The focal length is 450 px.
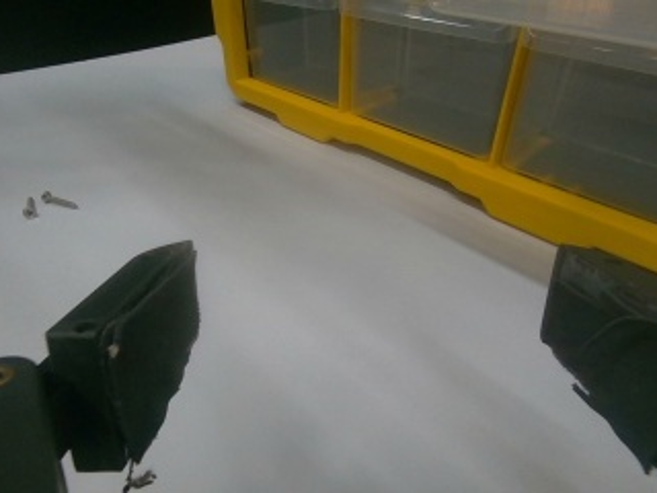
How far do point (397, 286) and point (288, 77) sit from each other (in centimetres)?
22.5

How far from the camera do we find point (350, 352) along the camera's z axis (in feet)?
0.604

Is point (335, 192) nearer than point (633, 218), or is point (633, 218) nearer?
point (633, 218)

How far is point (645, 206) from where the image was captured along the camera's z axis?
216 mm

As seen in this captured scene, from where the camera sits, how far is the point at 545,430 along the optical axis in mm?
155

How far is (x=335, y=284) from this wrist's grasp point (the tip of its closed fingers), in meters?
0.106

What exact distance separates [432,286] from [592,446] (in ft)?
0.297

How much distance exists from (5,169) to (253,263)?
0.218 meters

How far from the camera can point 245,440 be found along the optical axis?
153mm

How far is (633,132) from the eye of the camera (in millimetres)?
206

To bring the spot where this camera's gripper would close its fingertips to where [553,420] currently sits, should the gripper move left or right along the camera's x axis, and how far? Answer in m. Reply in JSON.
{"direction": "right", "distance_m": 0.072}

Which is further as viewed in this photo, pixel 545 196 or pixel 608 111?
pixel 545 196

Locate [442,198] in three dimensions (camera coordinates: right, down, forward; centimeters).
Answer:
(7.1, -3.0, 28.0)

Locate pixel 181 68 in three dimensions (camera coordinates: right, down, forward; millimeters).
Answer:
(-168, -204, 508)

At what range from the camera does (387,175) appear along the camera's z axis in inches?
11.94

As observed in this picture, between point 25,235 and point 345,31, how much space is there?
232 millimetres

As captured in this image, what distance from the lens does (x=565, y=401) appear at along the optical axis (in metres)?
0.164

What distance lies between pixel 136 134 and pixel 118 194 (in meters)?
0.096

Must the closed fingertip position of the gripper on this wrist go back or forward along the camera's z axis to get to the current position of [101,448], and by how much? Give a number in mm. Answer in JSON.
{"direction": "back", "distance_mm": 45}

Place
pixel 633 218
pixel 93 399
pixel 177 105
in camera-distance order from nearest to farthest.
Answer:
pixel 93 399, pixel 633 218, pixel 177 105

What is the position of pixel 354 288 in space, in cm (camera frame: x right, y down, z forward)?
(1.2, 2.0, 21.4)

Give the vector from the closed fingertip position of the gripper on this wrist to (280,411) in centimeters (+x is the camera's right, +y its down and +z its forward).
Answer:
(-2.6, 5.4, 4.9)

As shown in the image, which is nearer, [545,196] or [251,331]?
[251,331]

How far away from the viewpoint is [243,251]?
0.238 metres

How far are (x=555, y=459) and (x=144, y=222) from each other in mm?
230

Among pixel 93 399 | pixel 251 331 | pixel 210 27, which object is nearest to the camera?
pixel 93 399

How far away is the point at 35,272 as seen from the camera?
0.736ft
